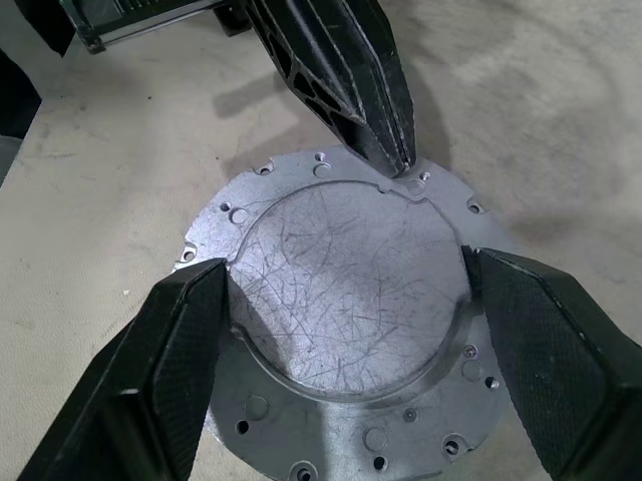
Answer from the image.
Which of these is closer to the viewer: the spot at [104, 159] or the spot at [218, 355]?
the spot at [218, 355]

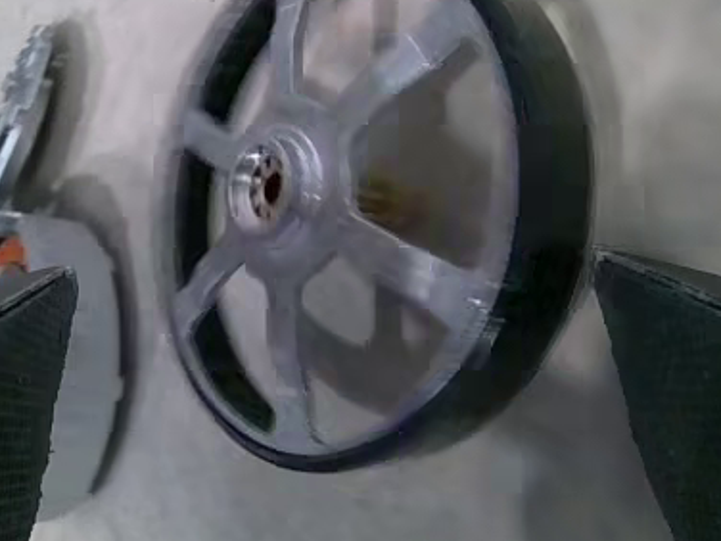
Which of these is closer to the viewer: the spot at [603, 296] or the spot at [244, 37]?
the spot at [603, 296]

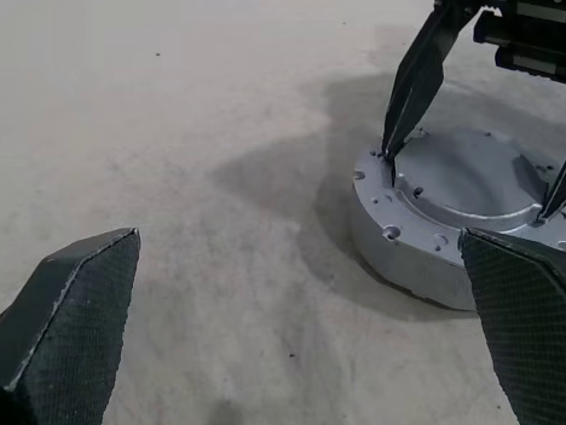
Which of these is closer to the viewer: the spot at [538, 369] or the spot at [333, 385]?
the spot at [538, 369]

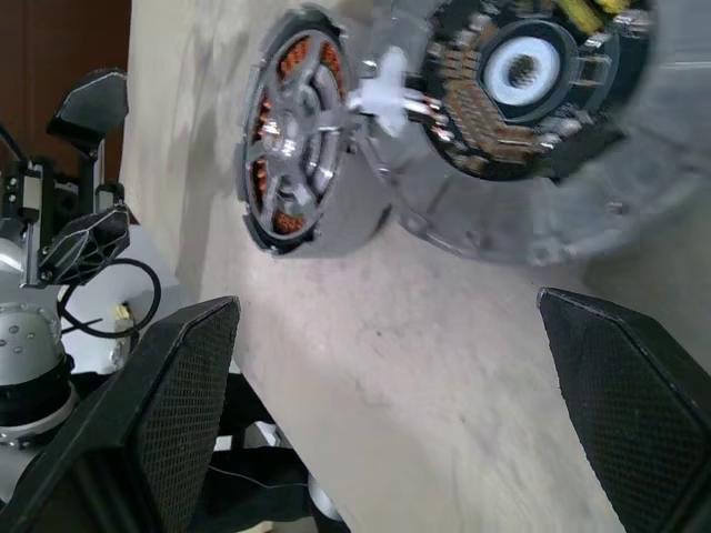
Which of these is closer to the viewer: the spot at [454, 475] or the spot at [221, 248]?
the spot at [454, 475]

